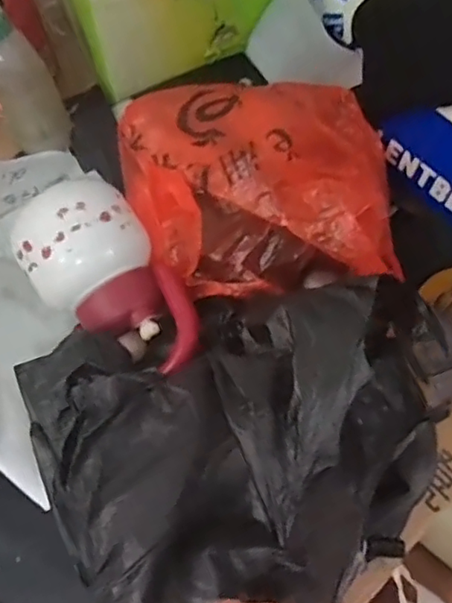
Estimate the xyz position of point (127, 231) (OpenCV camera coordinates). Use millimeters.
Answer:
(-84, -60, 514)

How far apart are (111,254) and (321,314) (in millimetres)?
192

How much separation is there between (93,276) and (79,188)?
7.5 centimetres

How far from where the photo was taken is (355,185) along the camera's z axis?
0.52 meters

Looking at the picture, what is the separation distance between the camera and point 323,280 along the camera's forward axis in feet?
1.87

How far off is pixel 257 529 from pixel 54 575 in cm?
18.2

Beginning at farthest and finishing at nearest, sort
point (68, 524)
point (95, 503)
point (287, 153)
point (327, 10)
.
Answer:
point (327, 10) > point (287, 153) > point (68, 524) > point (95, 503)

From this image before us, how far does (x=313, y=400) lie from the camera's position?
1.376 ft

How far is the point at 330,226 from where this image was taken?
0.51 metres

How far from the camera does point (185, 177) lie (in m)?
0.53

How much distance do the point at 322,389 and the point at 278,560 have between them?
0.14 meters

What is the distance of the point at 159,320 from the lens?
0.52 meters

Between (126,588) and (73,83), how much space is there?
60.5 cm

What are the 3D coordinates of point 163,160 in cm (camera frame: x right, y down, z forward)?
(-5.6, -12.8, 54.8)

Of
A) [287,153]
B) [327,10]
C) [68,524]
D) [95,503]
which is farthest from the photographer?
[327,10]

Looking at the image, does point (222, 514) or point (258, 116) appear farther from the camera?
point (258, 116)

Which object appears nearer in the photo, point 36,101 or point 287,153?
point 287,153

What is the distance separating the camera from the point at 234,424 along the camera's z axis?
41.8 cm

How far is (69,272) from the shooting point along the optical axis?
0.50 m

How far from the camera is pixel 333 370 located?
425 mm

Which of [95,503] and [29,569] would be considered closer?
[95,503]

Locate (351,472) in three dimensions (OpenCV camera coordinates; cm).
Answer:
(9.7, 13.2, 44.0)

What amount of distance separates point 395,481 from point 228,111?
0.35 metres
